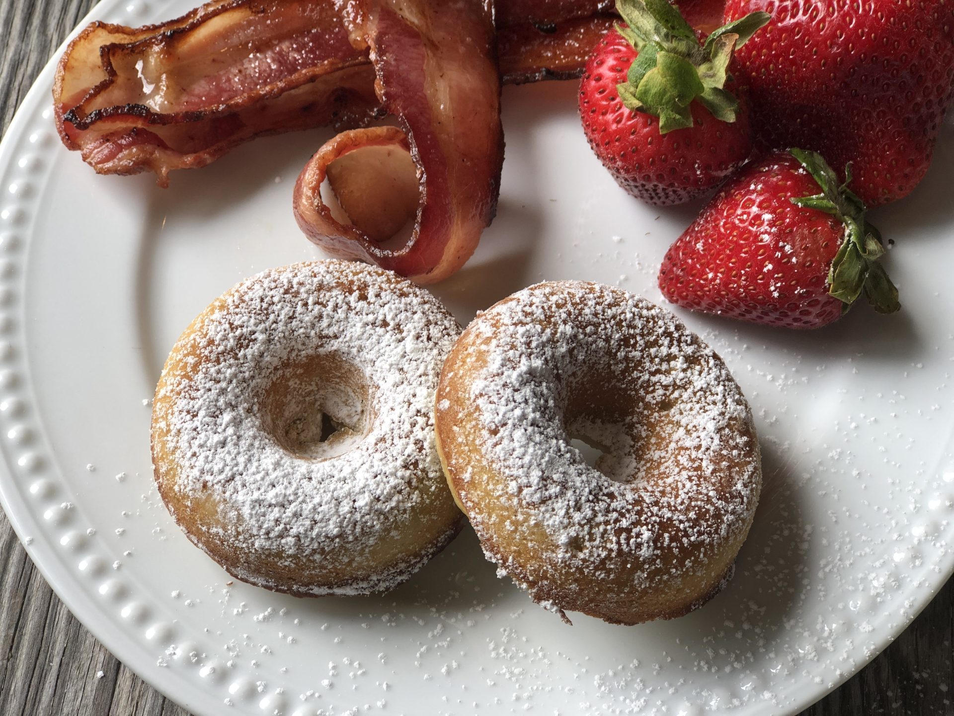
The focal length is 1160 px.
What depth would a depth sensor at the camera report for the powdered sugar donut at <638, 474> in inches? 9.4
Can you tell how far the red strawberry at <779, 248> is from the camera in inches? 9.7
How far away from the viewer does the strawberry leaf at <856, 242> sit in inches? 9.6
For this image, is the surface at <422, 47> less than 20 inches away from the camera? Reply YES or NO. YES
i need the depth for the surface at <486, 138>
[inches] 10.9
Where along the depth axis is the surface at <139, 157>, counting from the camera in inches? 10.9
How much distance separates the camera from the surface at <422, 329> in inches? 9.7
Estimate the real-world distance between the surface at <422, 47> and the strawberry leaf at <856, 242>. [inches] 4.3
